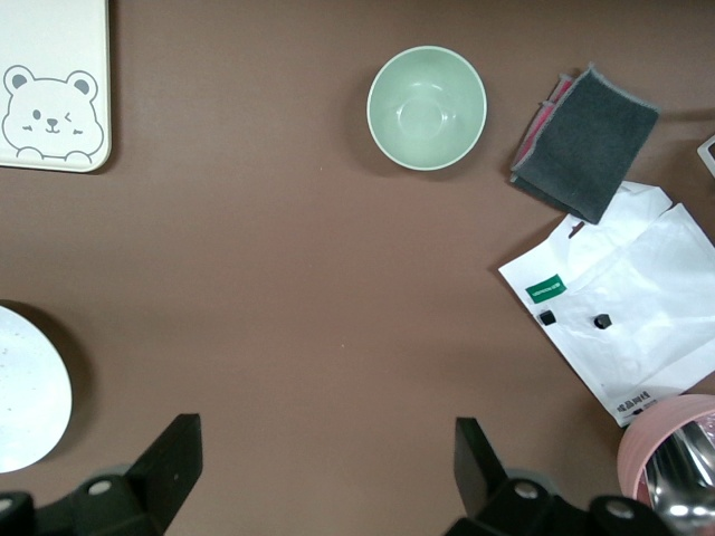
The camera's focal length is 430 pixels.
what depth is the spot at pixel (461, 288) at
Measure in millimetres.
523mm

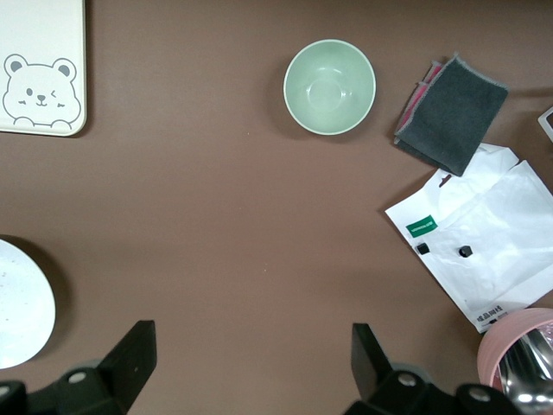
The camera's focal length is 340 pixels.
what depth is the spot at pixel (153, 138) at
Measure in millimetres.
505mm

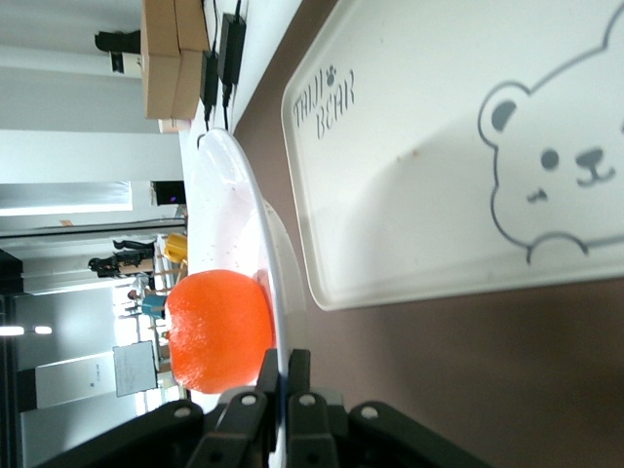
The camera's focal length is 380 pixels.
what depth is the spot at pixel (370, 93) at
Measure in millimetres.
325mm

